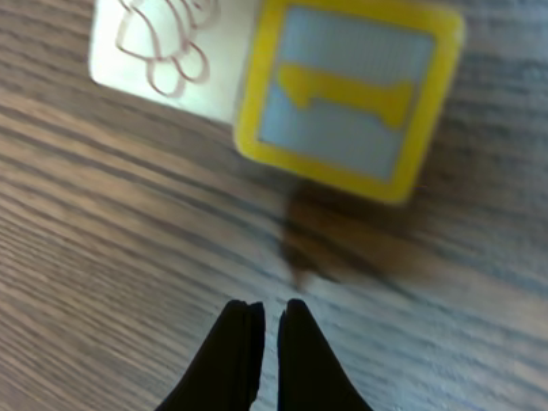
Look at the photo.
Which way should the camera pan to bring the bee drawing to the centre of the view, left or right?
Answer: left
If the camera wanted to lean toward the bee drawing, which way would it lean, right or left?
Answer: left
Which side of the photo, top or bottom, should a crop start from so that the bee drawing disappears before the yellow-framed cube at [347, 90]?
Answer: top
